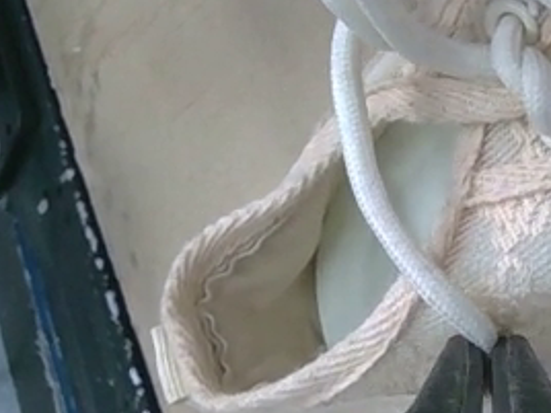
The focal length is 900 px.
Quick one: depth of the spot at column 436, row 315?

0.140 metres

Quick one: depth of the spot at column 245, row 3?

0.326 metres

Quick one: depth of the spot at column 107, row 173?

0.420 metres

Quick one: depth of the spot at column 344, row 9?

0.125 metres

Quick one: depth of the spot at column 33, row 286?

0.471 metres

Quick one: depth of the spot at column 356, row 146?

0.141 metres

